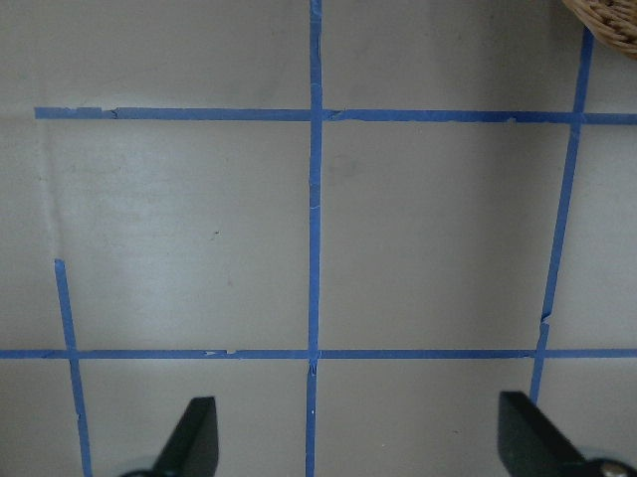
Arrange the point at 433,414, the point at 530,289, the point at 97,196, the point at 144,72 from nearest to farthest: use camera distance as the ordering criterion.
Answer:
the point at 144,72
the point at 97,196
the point at 530,289
the point at 433,414

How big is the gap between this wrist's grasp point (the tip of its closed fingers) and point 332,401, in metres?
0.352

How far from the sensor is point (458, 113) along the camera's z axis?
414mm

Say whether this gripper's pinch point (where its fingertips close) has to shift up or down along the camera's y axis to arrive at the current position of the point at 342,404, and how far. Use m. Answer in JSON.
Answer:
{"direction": "down", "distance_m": 0.120}

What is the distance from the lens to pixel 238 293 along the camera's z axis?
45.7 cm

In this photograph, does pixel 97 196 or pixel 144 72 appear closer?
pixel 144 72

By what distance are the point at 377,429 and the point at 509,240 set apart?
0.803ft

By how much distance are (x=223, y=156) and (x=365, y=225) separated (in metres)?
0.146

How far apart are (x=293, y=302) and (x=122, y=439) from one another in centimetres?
24.5

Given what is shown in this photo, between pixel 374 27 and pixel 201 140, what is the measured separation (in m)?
0.180

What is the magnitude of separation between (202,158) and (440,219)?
0.229 m

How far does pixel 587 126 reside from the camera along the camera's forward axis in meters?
0.421

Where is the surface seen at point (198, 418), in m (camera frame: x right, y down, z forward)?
(-0.034, 0.051, 0.130)

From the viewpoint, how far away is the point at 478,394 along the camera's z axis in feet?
1.621

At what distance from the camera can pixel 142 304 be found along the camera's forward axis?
1.500 ft

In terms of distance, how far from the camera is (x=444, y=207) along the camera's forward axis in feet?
1.437

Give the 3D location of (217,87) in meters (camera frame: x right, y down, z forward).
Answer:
(-0.090, -0.132, 0.404)

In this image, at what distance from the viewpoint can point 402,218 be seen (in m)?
0.440

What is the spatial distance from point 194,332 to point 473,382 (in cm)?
29.5

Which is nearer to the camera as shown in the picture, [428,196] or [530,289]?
[428,196]

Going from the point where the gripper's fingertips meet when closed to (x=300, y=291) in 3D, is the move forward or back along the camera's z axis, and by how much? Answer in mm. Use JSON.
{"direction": "forward", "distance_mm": 298}

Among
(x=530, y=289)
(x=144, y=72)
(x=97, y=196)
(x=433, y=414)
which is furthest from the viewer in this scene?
(x=433, y=414)

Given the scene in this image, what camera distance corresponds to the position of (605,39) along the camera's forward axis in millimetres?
333

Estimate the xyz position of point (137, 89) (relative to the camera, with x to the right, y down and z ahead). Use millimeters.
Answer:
(-159, -130, 403)

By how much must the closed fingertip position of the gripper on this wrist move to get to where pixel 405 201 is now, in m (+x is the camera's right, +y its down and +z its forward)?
(0.068, -0.093, 0.275)

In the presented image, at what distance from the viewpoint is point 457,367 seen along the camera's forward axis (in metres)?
0.485

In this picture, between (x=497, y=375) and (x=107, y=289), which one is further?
(x=497, y=375)
